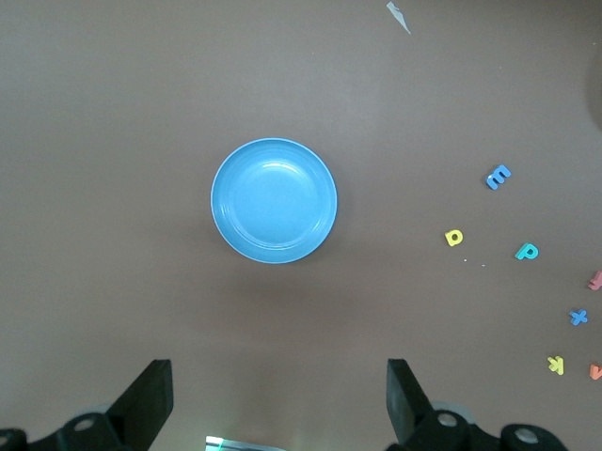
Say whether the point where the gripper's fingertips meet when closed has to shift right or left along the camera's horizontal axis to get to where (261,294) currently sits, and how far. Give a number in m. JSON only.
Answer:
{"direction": "left", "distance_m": 0.063}

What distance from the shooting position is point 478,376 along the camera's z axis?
2.132 feet

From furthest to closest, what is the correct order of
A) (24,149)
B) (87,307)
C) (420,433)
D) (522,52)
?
1. (87,307)
2. (24,149)
3. (522,52)
4. (420,433)

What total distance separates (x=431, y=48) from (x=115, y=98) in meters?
0.490

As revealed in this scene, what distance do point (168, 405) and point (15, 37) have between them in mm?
661

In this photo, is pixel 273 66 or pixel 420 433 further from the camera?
pixel 273 66

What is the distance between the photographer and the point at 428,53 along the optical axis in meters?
0.544

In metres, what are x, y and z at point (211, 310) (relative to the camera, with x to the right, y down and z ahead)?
(-0.161, 0.141, 0.632)

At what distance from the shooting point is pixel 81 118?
571mm

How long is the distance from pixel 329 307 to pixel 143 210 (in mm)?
352

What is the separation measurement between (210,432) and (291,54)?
68.0 cm

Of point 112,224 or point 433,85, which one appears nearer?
point 433,85

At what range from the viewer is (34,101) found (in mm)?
567

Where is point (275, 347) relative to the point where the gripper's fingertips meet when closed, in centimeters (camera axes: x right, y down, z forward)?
(-4.1, 14.6, 48.0)

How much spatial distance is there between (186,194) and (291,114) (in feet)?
0.697

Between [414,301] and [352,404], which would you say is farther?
[352,404]

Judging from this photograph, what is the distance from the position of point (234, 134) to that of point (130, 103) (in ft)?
0.556

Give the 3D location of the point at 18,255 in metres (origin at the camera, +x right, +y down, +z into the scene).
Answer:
(-0.489, 0.044, 0.618)

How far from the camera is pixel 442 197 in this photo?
587mm

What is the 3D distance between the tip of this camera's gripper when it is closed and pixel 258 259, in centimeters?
42.9

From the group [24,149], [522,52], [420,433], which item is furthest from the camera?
[24,149]

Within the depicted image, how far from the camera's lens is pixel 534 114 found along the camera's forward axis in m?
0.559

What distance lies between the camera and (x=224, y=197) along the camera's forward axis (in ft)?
1.894

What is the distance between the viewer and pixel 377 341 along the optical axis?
63.9 cm

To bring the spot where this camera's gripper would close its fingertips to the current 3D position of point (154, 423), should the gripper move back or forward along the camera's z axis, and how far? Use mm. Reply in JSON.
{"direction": "back", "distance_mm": 34}

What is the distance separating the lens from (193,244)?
1.999 feet

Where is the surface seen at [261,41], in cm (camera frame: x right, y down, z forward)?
(-6.3, -28.3, 54.5)
